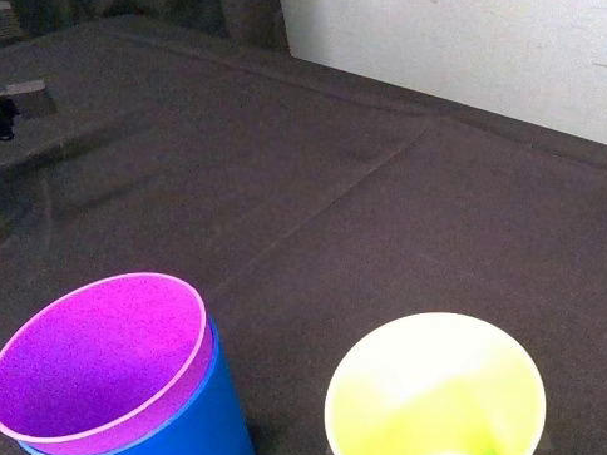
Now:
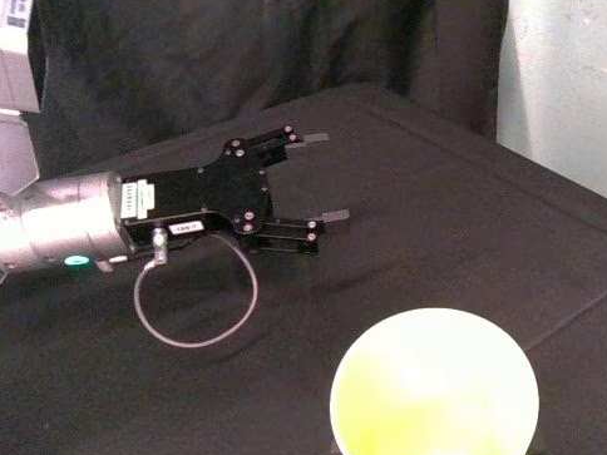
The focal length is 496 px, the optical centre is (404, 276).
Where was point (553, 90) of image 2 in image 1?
[343, 12]
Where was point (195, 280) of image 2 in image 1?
out of view
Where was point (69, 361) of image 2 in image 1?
out of view
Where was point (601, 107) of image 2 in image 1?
[390, 21]
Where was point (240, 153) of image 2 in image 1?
out of view
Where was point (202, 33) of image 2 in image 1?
out of view
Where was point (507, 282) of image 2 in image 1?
[286, 167]
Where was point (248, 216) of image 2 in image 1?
out of view
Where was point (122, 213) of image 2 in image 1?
out of view
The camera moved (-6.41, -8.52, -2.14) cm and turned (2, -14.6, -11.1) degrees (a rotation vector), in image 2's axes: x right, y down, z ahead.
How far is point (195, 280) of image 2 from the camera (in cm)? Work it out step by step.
Same point in image 1: out of view, so can't triangulate
Depth ≈ 46.8 cm
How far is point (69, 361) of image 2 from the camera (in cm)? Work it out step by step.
Same point in image 1: out of view, so can't triangulate
Depth ≈ 40.3 cm
